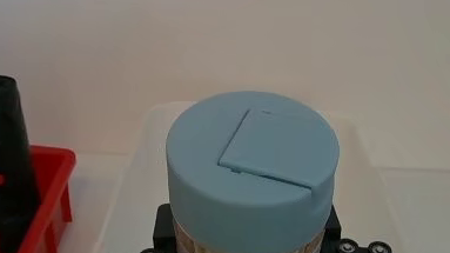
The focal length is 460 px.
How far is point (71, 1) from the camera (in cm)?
47.4
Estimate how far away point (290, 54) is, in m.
0.502
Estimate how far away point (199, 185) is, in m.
0.106
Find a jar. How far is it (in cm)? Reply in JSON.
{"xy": [250, 155], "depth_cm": 11.3}
